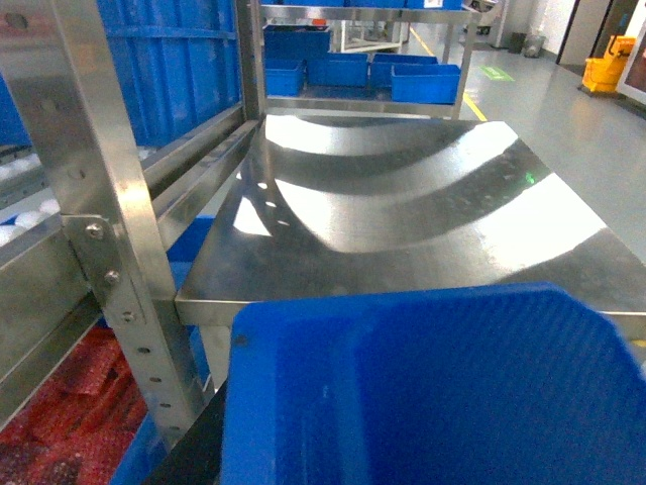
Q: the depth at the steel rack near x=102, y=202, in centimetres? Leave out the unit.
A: 31.7
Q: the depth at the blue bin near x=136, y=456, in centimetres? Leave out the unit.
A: 56.6
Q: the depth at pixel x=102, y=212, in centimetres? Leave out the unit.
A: 32.2
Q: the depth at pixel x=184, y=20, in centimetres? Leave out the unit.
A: 67.6
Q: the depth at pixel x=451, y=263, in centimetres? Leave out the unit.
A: 48.7
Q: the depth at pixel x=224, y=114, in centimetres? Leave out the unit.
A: 82.0
